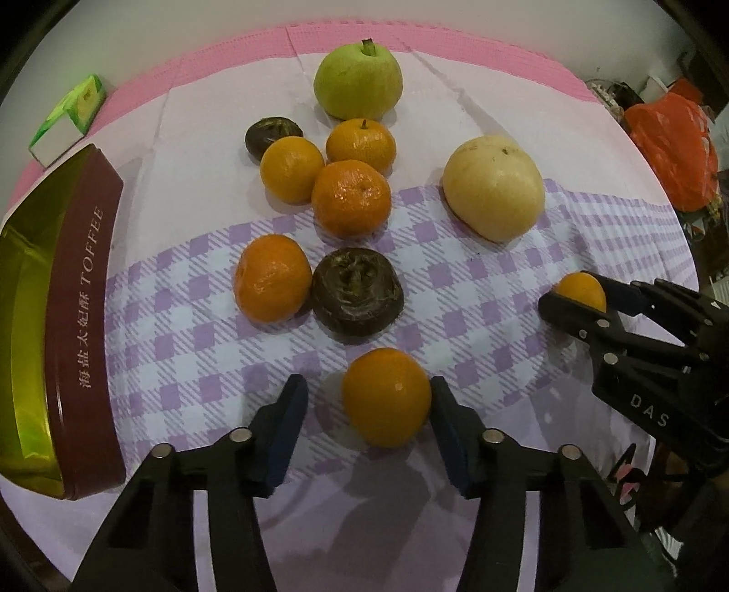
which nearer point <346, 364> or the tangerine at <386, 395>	tangerine at <386, 395>
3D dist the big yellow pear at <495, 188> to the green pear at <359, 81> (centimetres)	11
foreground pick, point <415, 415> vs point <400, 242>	point <415, 415>
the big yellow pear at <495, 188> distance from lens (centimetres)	12
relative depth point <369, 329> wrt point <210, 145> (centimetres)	-4
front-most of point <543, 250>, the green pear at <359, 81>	green pear at <359, 81>
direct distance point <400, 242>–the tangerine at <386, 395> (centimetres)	9
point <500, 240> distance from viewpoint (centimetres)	15
